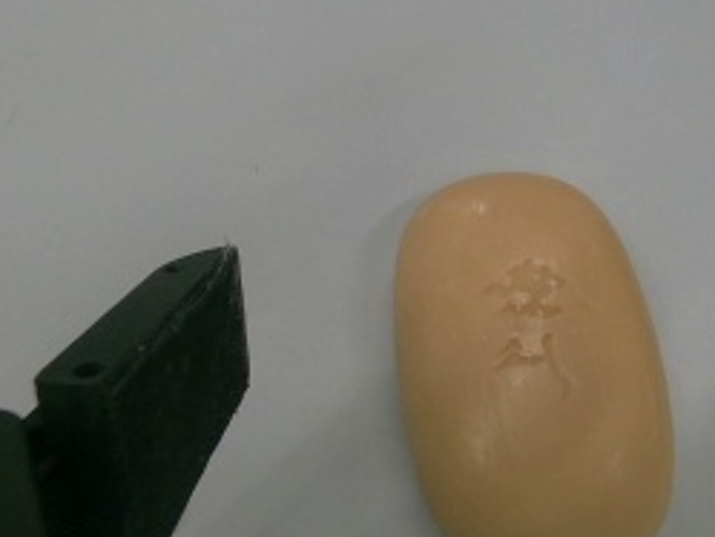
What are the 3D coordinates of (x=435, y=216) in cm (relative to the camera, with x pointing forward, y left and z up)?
(14.6, -1.9, 1.2)

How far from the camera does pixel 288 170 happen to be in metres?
0.181

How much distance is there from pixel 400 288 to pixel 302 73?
0.089m

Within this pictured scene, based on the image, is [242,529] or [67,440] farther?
[242,529]

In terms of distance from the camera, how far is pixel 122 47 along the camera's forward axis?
0.685ft

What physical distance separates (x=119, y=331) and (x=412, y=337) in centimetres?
7.2

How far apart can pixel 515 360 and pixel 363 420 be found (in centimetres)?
4.2

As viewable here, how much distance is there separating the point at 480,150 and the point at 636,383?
0.083 metres

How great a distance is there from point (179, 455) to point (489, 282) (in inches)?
3.01

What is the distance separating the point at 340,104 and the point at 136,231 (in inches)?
2.72

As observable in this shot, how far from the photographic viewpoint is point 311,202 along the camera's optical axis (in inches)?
6.92

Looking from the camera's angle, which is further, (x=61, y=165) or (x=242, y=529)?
(x=61, y=165)

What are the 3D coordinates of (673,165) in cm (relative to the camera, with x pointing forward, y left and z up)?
(17.0, -9.1, 3.0)

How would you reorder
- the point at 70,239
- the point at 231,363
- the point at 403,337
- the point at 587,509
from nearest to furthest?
the point at 231,363, the point at 587,509, the point at 403,337, the point at 70,239

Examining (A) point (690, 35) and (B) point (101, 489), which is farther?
(A) point (690, 35)

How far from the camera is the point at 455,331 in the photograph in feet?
0.430

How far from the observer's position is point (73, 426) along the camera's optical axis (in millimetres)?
67

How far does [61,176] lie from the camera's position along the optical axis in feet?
0.616

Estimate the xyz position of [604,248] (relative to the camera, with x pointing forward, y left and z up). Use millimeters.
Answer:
(137, -56, 5)

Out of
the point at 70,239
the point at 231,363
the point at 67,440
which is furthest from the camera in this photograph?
the point at 70,239

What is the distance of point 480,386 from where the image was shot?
12.5 cm

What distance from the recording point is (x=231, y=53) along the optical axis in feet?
0.668

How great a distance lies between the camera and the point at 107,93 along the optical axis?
0.658 feet
